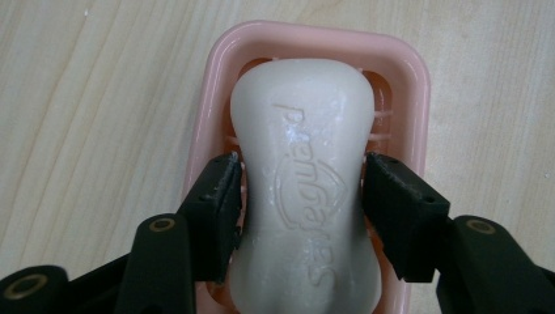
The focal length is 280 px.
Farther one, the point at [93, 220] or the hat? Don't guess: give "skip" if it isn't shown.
skip

